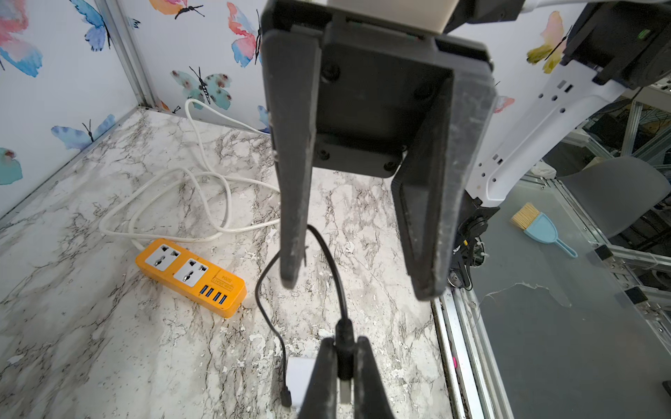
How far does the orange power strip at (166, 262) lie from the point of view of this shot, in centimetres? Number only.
35
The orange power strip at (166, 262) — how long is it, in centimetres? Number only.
16
